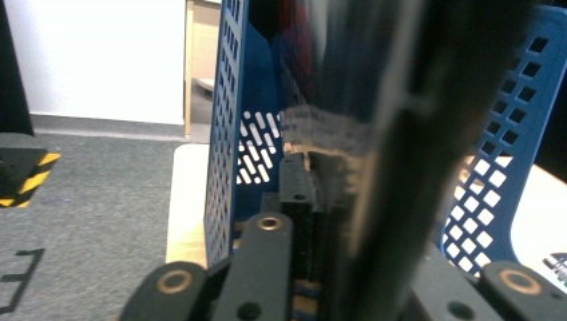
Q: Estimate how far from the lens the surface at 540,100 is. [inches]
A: 9 inches
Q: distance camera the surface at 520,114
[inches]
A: 10 inches
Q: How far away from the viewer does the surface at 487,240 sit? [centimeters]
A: 28 centimeters
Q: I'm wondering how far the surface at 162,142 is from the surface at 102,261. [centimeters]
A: 73 centimeters
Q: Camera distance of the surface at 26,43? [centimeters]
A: 117 centimeters
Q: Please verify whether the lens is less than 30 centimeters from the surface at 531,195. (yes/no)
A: No
